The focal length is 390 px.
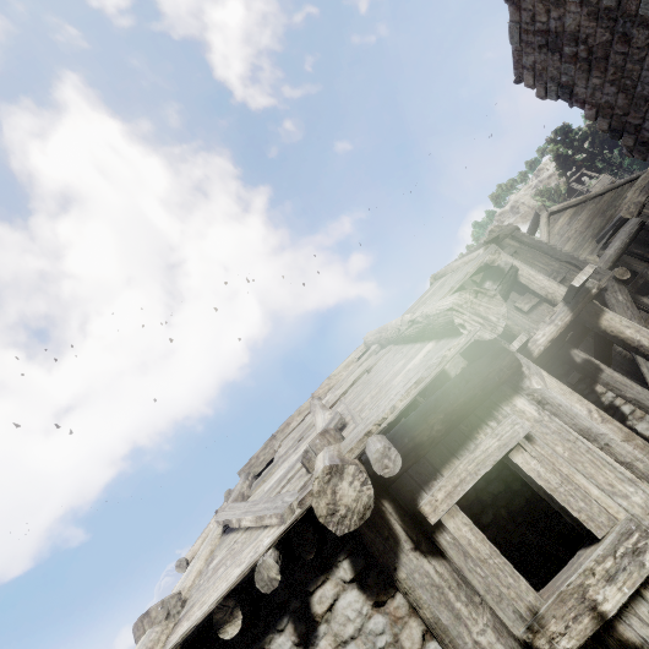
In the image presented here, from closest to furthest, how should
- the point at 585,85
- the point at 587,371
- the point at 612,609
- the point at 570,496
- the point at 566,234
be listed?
1. the point at 612,609
2. the point at 570,496
3. the point at 587,371
4. the point at 585,85
5. the point at 566,234

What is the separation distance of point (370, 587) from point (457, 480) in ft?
4.26

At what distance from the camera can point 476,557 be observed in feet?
12.0

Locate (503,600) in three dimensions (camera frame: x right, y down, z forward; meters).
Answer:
(1.58, 2.43, 3.49)

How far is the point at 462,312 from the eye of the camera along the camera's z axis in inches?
157

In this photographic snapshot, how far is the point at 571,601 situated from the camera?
3.27m

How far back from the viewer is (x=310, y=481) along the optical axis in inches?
159

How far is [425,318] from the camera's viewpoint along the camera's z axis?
16.1 feet

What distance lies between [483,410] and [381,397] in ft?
3.82

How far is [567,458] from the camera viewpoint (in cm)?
378

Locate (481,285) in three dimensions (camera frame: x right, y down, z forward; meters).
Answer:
(2.97, -0.73, 7.34)

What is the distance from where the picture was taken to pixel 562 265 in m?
9.53

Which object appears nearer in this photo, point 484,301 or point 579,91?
point 484,301

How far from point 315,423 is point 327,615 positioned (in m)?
3.44

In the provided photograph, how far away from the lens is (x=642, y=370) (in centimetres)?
816

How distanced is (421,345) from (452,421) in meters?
1.28

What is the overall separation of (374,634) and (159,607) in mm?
2296

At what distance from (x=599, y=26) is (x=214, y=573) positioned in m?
13.6

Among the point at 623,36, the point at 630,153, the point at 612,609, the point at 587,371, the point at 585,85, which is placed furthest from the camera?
the point at 630,153

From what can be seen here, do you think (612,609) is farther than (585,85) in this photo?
No

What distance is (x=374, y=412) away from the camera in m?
4.26

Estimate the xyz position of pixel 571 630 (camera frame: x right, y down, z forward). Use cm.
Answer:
(199, 246, 320)

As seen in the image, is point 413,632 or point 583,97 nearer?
point 413,632
